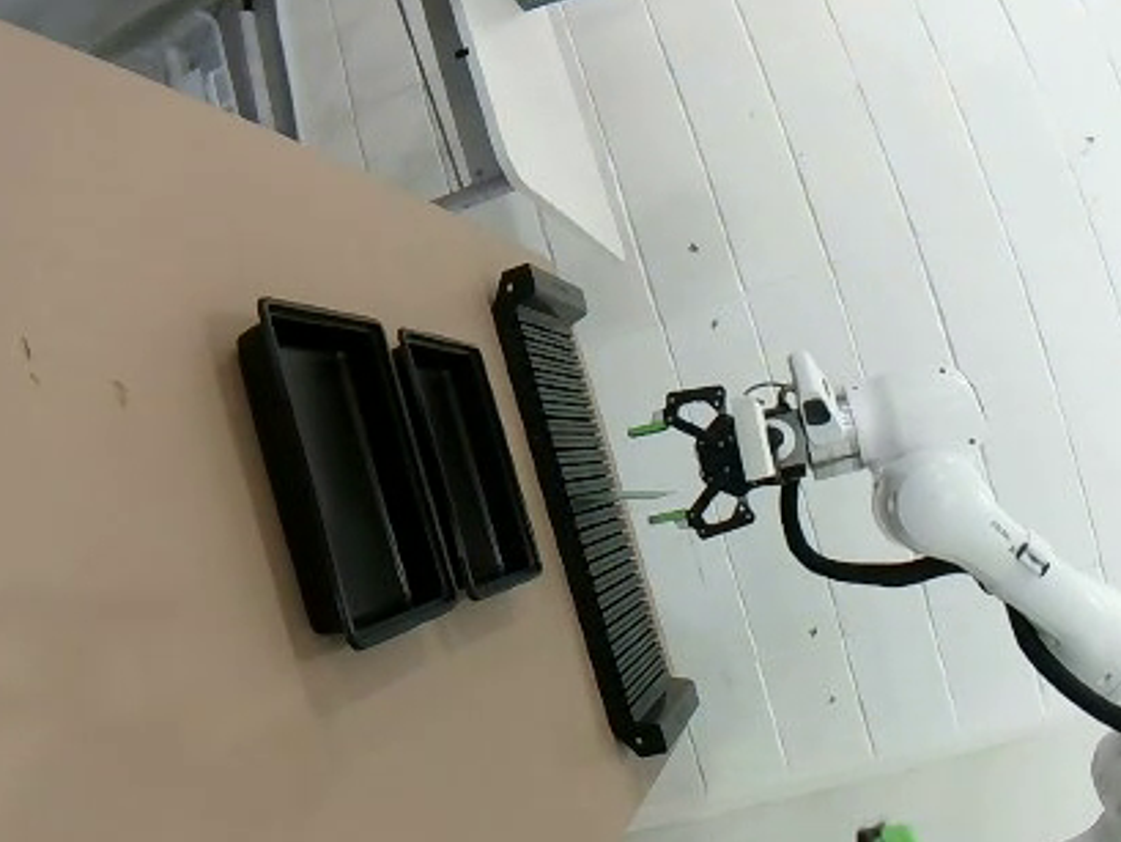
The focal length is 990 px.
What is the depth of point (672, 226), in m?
2.08
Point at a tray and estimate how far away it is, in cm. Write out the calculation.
Location: (322, 382)
Edge pixels: (299, 305), (390, 638)
Span in pixels = √((390 - 299)² + (638 - 305)²) = 345 px
Physical span ≈ 18.8 cm
Depth = focal length · physical span / span in pixels = 990 · 18.8 / 345 = 53.9 cm
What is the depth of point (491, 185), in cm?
119.7
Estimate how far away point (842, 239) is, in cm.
199.6
